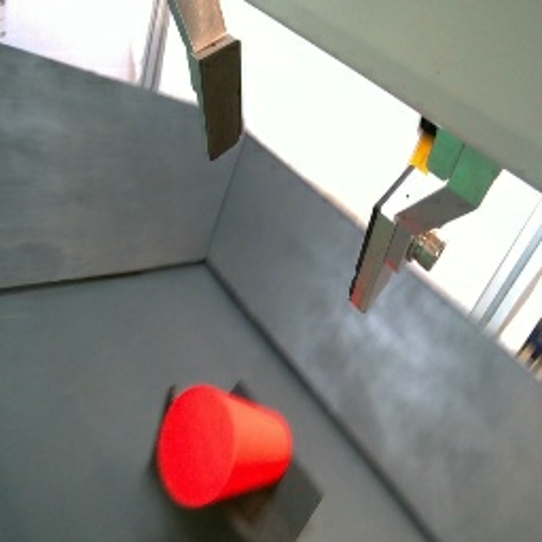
> Let me know the depth of the point at (454, 204). In mm, please.
89
> Along the camera's depth axis, how much farther is the point at (479, 246) than the point at (20, 83) in mm?
139
> what is distance of the point at (295, 286) to the camera
In mm, please.
509
> How far back from the lens is the point at (288, 225) in mm?
553
> Quick one: depth of the point at (418, 524) in mm?
378
> What's the z-distance of the point at (178, 301) from the camera in mm?
470
